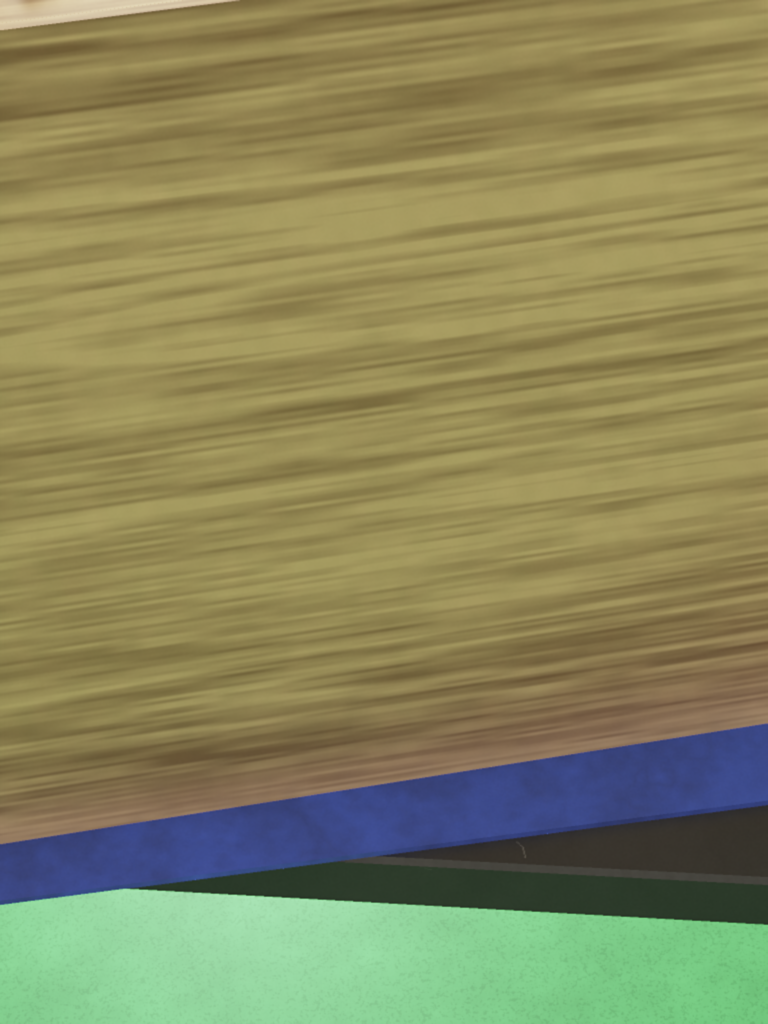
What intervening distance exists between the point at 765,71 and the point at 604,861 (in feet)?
0.983

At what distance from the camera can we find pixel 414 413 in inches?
26.85

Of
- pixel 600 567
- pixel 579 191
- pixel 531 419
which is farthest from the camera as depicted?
pixel 600 567

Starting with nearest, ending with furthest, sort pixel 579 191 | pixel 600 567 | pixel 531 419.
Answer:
pixel 579 191 < pixel 531 419 < pixel 600 567

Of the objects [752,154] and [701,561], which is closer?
[752,154]

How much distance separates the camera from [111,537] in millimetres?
696

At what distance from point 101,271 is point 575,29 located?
0.510ft

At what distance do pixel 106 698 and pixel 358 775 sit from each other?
0.106 m

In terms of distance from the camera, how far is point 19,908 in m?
1.606

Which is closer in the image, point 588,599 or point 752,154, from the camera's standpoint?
point 752,154

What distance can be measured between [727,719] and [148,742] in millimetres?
221

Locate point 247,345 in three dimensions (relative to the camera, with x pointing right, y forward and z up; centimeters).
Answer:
(-4.2, 65.3, 5.2)

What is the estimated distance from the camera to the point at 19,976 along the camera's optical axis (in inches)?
61.39

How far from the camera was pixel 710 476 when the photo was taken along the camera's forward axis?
0.721m

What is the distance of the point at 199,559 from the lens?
0.709m

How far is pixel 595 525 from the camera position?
0.728 metres

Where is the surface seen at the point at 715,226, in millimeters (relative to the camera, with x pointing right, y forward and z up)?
(102, 652, 88)

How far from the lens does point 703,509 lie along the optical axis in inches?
28.79

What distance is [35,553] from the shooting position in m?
0.696

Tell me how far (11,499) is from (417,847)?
20.8cm

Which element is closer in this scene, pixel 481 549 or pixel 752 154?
pixel 752 154

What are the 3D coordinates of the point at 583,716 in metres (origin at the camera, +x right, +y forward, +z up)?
(0.075, 0.792, -0.077)

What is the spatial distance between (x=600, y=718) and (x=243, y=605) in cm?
15.4
